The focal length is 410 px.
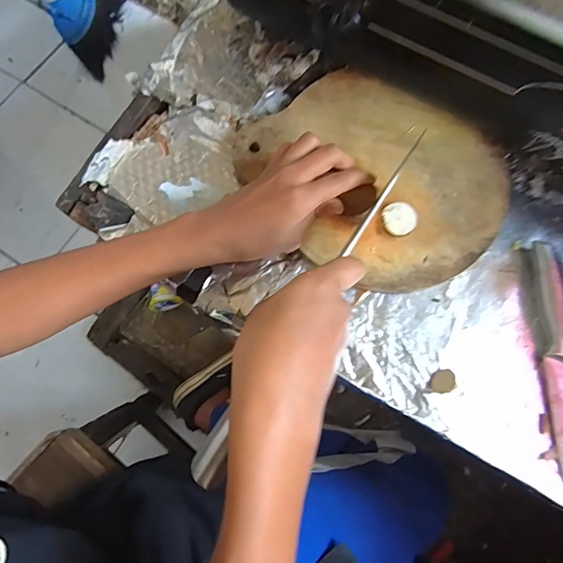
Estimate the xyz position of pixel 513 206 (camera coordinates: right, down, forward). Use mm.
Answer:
(239, -78, 419)

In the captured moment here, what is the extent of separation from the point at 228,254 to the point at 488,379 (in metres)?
0.265

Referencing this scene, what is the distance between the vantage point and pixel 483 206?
1.297ft

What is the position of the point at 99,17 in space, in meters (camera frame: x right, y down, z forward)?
(-0.526, -0.763, 1.173)

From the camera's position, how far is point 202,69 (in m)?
0.432

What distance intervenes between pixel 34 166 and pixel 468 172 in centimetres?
104.3

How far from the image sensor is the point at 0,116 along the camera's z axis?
1.112 meters

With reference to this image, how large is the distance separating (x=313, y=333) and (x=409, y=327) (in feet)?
0.559

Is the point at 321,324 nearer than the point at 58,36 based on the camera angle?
Yes

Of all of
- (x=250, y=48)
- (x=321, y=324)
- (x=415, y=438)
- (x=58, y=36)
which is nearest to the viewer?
(x=321, y=324)

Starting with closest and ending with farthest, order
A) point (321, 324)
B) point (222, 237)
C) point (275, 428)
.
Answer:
point (275, 428) → point (321, 324) → point (222, 237)

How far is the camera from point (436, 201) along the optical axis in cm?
39.7

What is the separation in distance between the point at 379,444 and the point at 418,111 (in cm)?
46.7

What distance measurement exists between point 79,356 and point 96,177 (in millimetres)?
653

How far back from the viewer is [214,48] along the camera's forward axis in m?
0.444

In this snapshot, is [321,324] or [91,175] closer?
[321,324]

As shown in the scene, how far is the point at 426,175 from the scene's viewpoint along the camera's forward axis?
0.401 meters

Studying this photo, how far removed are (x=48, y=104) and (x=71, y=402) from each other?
2.713 feet

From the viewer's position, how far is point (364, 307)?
38.9cm

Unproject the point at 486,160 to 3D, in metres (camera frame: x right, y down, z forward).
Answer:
(0.206, -0.122, 0.407)

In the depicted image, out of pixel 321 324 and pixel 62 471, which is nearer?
pixel 321 324

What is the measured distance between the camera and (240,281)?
15.39 inches

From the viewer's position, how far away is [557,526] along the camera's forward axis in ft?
2.807
